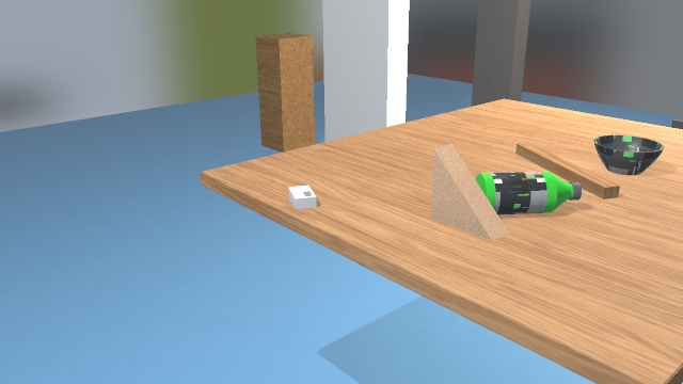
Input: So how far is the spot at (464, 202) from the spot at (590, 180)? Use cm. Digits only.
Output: 31.4
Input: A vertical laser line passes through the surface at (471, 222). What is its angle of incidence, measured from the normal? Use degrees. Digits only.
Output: 90
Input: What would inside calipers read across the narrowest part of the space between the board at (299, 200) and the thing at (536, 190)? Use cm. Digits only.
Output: 27.1
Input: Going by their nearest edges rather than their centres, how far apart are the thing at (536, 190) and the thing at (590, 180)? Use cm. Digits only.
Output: 7.9
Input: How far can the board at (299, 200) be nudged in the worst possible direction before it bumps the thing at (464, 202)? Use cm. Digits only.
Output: 19.8
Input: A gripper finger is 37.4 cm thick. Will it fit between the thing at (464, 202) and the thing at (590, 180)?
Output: nope
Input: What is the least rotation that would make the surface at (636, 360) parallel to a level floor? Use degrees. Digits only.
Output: 0
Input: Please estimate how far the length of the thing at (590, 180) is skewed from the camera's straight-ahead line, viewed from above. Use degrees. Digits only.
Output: 15
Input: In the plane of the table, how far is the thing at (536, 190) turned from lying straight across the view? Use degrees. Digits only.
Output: 4
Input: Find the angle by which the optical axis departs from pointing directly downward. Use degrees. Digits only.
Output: 69
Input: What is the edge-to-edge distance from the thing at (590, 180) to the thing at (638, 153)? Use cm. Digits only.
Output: 6.1
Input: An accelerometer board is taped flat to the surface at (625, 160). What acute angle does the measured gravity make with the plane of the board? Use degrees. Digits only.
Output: 27
